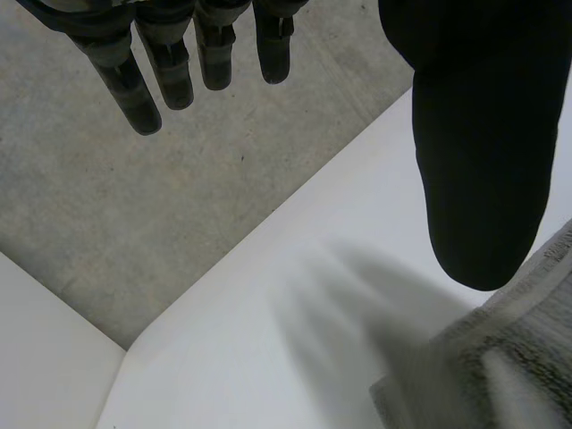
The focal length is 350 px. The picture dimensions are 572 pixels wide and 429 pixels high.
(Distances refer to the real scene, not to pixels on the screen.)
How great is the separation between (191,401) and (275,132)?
0.406 metres

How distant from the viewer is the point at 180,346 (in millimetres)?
412

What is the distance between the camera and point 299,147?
1.914 feet

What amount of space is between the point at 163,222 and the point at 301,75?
32.4 centimetres

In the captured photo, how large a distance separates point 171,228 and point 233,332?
274mm

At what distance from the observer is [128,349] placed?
581 millimetres

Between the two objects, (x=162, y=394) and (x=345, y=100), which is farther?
(x=345, y=100)

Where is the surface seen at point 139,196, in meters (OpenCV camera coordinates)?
(-0.229, -0.033, 0.546)

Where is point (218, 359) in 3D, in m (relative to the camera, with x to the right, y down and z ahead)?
(-0.063, 0.132, 0.325)

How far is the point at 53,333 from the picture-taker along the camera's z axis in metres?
0.473

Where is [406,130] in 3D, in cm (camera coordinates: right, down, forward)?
(15.9, -11.5, 46.5)

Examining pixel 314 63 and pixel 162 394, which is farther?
pixel 314 63

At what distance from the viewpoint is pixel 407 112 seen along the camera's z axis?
0.520 m

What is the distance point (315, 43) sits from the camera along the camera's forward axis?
1.826 feet

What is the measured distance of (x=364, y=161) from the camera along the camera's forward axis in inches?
19.28

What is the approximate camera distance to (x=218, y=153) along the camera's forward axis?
55.7 cm

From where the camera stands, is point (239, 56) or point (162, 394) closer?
point (162, 394)

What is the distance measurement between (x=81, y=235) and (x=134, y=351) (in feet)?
0.642

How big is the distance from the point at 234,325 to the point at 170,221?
0.267 meters

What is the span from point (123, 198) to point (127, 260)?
0.328ft

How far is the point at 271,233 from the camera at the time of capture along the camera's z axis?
1.696ft
